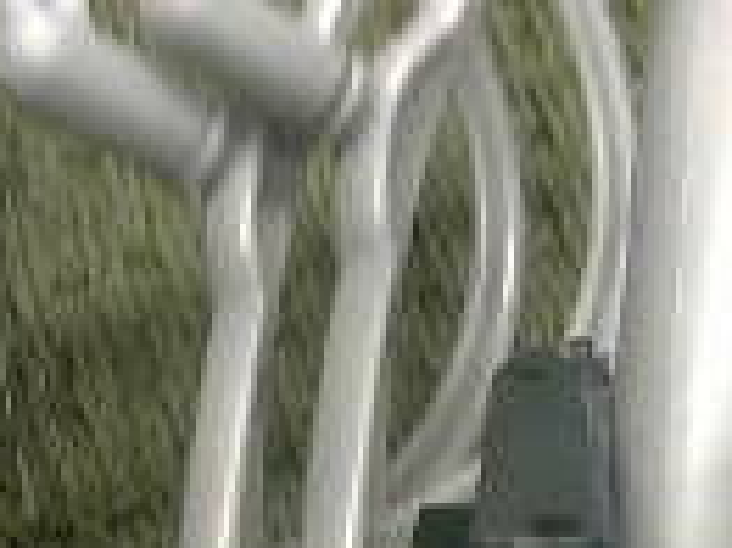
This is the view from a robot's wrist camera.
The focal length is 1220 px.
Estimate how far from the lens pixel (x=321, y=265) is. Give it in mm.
239 millimeters
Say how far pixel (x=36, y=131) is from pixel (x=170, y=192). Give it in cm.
3 centimeters
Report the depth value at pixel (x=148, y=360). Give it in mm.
233 millimeters
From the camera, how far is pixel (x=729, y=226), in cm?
9 centimeters
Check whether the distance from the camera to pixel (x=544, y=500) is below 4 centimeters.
nope
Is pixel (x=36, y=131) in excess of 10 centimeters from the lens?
yep
